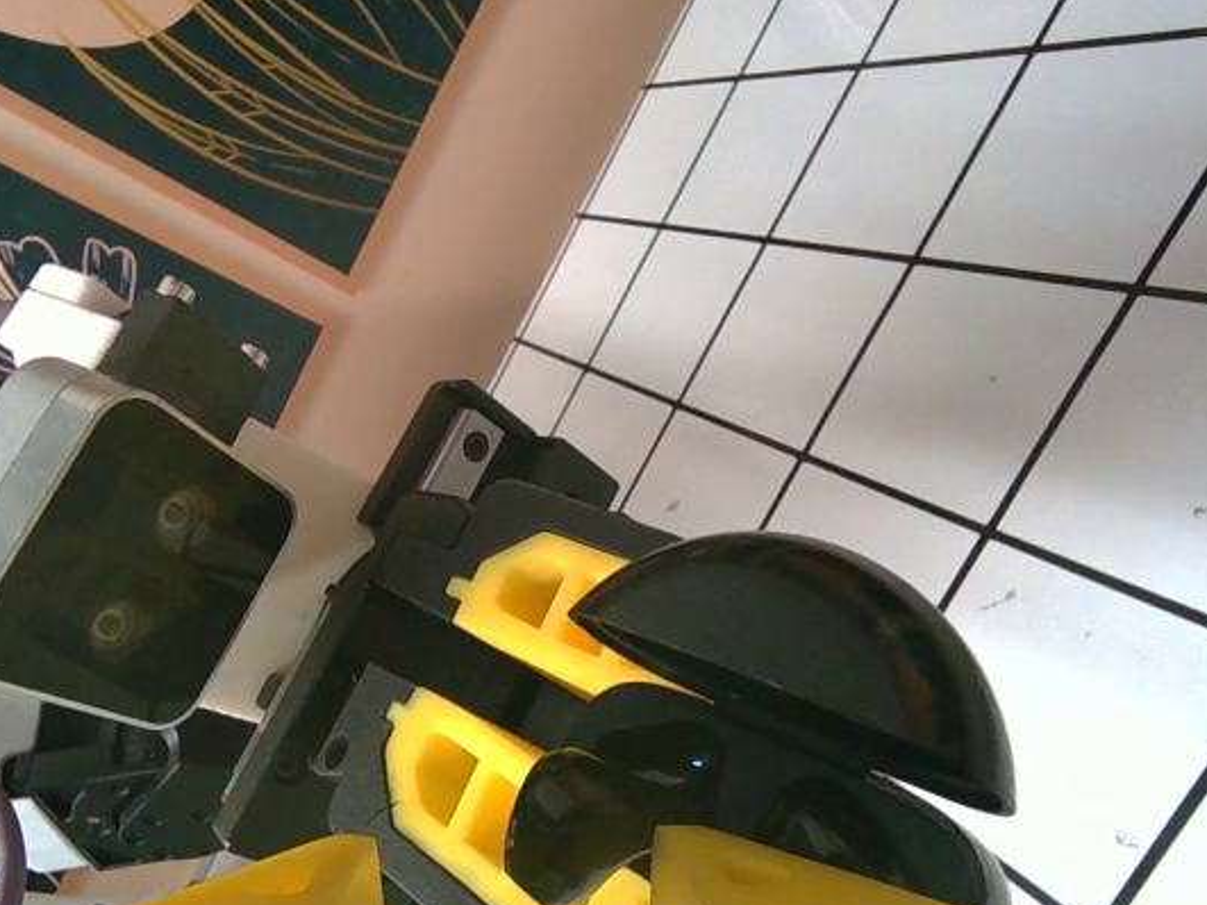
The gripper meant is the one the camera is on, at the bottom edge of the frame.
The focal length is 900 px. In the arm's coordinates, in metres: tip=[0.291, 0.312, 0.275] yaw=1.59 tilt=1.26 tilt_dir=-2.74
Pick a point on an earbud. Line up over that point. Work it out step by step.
Earbud: pixel (598, 822)
Spot straight below the gripper: (527, 880)
Gap right in the image: about 0.008 m
Gap up in the image: about 0.004 m
Image right, in the arm's axes = (cos(yaw), sin(yaw)) = (cos(1.59), sin(1.59)) = (-0.019, 1.000)
Image up, in the arm's axes = (-sin(yaw), cos(yaw)) = (-1.000, -0.019)
Move = gap right * image right + gap up * image up = 0.008 * (-0.019, 1.000) + 0.004 * (-1.000, -0.019) = (-0.004, 0.008) m
New position = tip + move = (0.291, 0.312) + (-0.004, 0.008) = (0.287, 0.320) m
Length of the move = sqrt((-0.004)^2 + 0.008^2) = 0.009 m
Already lined up (within 0.02 m)? 0.009 < 0.02, so yes
